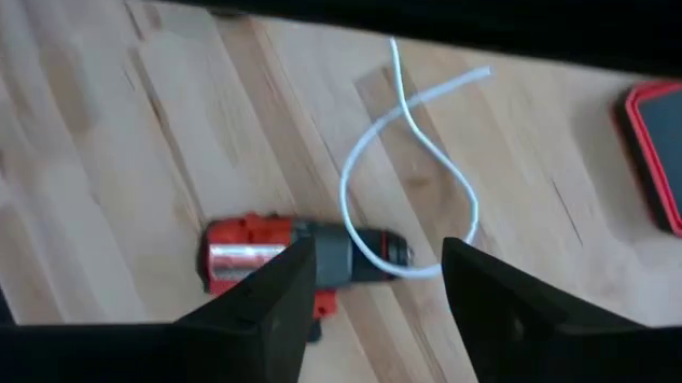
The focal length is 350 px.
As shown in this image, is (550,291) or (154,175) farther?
(154,175)

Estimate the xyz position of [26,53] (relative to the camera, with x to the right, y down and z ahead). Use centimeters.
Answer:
(-30.4, -13.4, 34.1)

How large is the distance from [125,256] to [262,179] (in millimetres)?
154

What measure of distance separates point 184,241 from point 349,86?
0.201 m

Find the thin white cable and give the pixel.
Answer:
(344, 199)

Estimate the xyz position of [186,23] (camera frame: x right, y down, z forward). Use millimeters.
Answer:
(-137, -150, 311)

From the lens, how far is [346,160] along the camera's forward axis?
0.289 m

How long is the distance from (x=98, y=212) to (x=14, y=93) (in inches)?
5.80

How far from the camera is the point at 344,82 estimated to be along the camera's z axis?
0.288m

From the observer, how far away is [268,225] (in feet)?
0.821

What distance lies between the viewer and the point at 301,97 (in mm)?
295

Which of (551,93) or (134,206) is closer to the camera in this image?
(551,93)

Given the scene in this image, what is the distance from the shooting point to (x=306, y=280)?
9.0cm

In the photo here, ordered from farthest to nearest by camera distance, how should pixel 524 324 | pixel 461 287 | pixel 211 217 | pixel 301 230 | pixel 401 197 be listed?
pixel 211 217 → pixel 401 197 → pixel 301 230 → pixel 461 287 → pixel 524 324

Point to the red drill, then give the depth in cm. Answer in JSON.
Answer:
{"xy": [250, 230], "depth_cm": 24.8}

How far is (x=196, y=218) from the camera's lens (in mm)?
314

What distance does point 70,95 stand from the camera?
33.4 centimetres

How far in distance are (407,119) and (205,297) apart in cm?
23.6

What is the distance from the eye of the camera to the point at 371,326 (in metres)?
0.290
